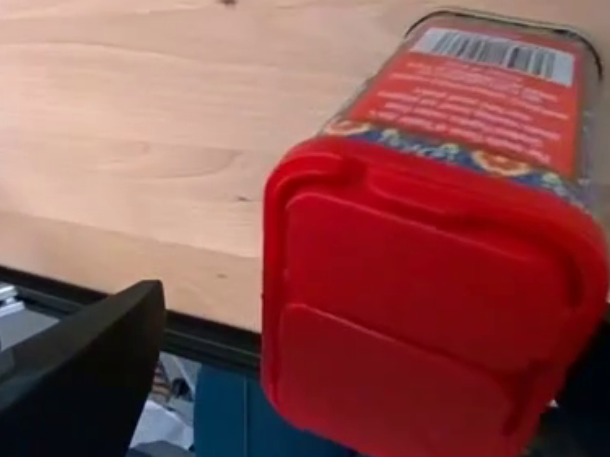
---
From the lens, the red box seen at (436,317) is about 7.5 cm away.
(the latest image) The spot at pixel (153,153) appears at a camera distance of 20.4 cm.
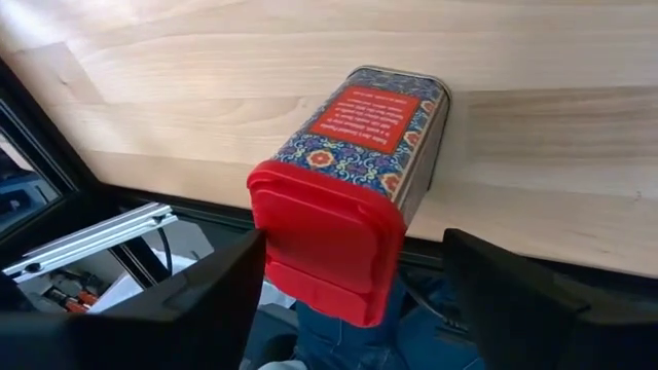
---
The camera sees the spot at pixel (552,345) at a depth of 6.2 cm.
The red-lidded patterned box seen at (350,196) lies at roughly 8.4 cm from the camera.
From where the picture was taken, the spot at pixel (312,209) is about 8.8 cm away.
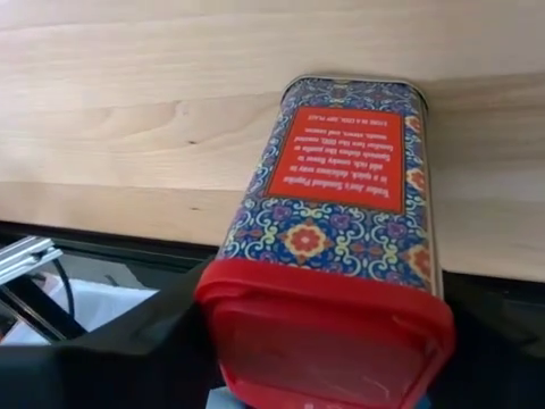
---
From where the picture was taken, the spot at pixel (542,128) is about 10.8 cm away.
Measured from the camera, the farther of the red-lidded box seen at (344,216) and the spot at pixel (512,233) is the spot at pixel (512,233).
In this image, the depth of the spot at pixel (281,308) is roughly 6.4 cm.
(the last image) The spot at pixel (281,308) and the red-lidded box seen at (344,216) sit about 2.2 cm from each other.
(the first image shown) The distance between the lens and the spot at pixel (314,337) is 8.8 cm.
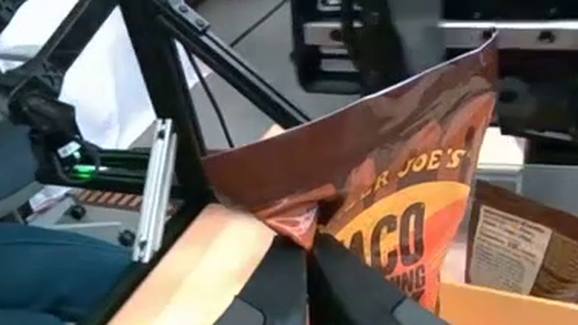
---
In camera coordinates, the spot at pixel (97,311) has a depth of 44.6 cm.
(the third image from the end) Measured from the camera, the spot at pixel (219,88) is 19.7 cm away.
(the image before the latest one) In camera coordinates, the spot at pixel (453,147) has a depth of 12.2 cm.
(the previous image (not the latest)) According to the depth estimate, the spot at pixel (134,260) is 26.5 cm from the camera.
